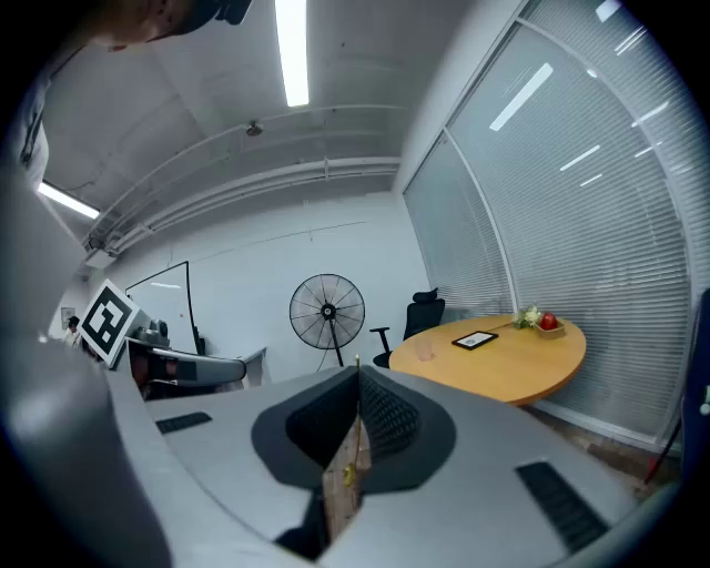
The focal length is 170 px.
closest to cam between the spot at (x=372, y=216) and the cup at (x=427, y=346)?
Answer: cup at (x=427, y=346)
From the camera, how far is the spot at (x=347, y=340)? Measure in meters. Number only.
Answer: 1.70
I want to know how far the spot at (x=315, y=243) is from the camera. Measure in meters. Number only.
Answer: 2.12
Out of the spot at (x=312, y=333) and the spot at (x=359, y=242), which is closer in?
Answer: spot at (x=312, y=333)
